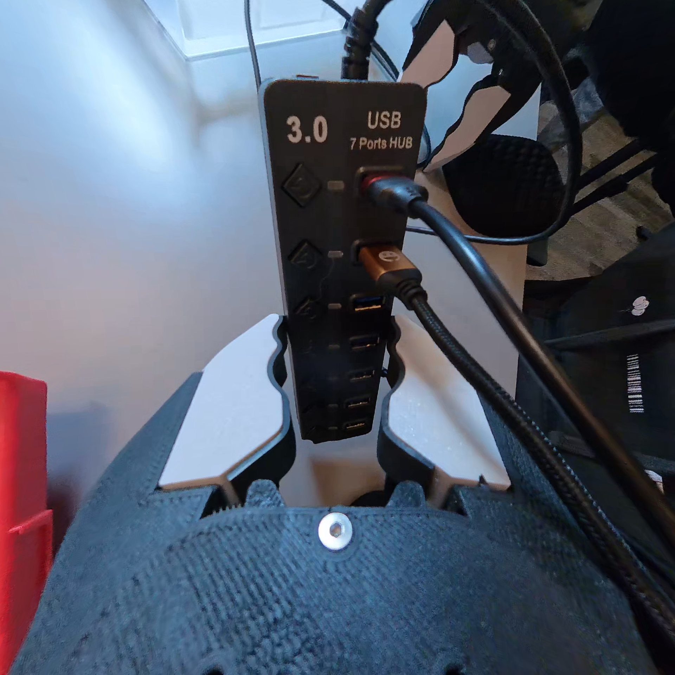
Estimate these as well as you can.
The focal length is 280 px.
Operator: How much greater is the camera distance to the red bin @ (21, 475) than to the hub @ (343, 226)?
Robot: Taking the hub @ (343, 226) as the reference, the red bin @ (21, 475) is farther away by 2.4 cm.
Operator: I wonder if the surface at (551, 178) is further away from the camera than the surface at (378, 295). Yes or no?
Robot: yes
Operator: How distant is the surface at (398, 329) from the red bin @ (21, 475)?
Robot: The real-world distance between the red bin @ (21, 475) and the surface at (398, 329) is approximately 17.2 cm.
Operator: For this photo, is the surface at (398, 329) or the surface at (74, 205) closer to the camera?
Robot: From the camera's viewpoint, the closer of the surface at (398, 329) and the surface at (74, 205) is the surface at (398, 329).
